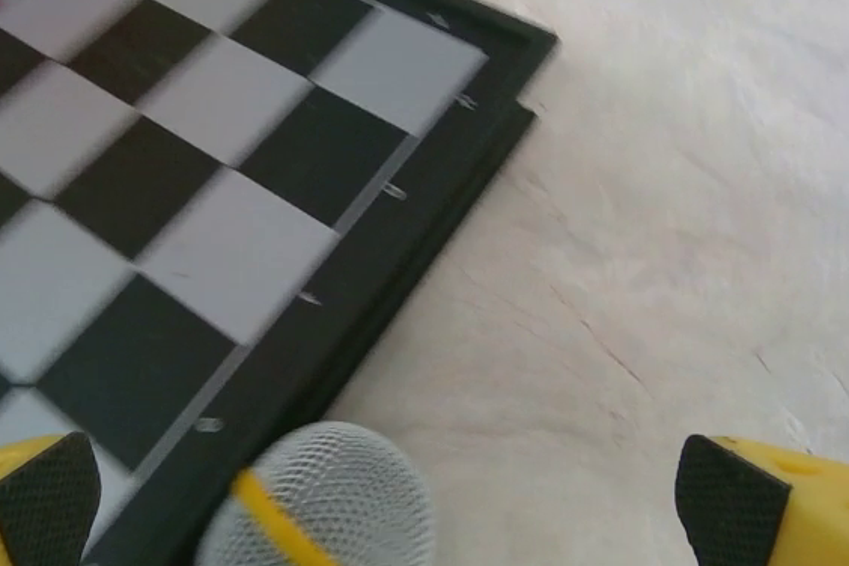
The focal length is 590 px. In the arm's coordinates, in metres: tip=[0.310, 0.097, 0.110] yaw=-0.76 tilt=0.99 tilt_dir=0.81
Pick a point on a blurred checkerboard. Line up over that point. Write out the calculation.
Blurred checkerboard: at (136, 184)
Spot straight below the gripper: (387, 506)
Error right in the image ≈ -0.072 m
Error up in the image ≈ 0.087 m
Image right, in the arm's axes = (cos(yaw), sin(yaw)) = (cos(-0.76), sin(-0.76)) = (0.725, -0.689)
Image up, in the arm's axes = (-sin(yaw), cos(yaw)) = (0.689, 0.725)
Move = error right × image right + error up × image up = -0.072 × (0.725, -0.689) + 0.087 × (0.689, 0.725) = (0.008, 0.113) m
Target = tip + move = (0.310, 0.097) + (0.008, 0.113) = (0.318, 0.210) m
Distance to move = √(0.008² + 0.113²) = 0.113 m
Lined up before the move (within 0.02 m)? 0.113 ≥ 0.02, so no
